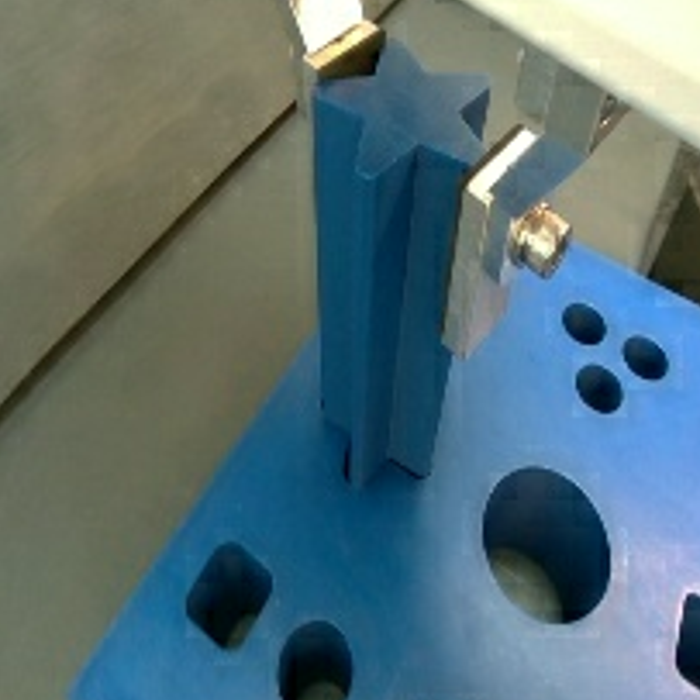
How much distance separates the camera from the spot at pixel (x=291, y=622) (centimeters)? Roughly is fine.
Around 17 centimeters.

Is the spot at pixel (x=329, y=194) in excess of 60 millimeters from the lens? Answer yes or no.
Yes.

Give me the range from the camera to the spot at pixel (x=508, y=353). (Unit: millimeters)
I'd say 220 millimeters.

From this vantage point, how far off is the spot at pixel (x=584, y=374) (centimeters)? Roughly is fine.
I'd say 22 centimeters.

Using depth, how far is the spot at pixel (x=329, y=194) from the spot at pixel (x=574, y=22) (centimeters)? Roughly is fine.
My estimate is 7 centimeters.

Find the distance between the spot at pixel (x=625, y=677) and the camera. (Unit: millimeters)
It's about 158 millimeters away.

